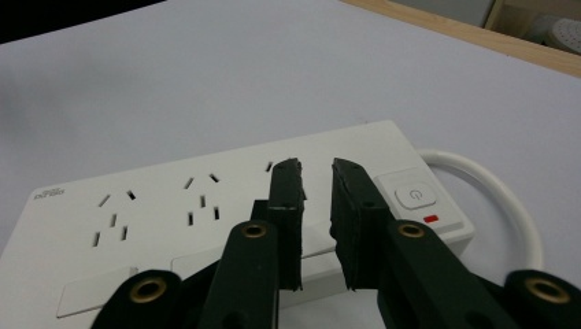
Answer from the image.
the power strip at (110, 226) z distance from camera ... 6 inches
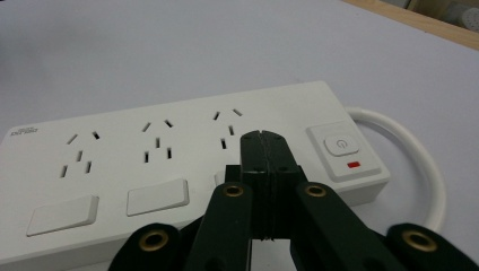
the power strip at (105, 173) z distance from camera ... 5 inches
